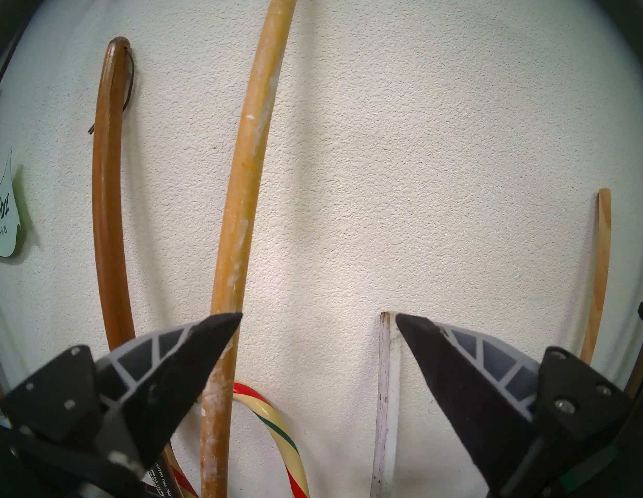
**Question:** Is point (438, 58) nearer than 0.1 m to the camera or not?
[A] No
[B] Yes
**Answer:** [A]

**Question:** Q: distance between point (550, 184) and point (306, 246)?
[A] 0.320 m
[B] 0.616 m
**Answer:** [A]

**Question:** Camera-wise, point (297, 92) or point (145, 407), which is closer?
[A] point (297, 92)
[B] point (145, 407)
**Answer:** [B]

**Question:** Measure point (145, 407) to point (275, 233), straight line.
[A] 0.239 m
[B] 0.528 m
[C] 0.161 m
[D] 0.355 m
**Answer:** [A]

